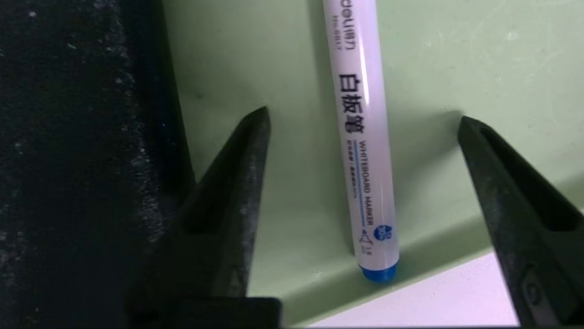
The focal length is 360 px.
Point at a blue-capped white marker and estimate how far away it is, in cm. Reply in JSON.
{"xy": [379, 234], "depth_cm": 11.6}
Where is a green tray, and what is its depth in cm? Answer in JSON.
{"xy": [535, 24], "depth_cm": 11.1}
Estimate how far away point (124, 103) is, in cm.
8.0
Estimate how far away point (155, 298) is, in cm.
6.2
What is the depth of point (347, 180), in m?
0.113
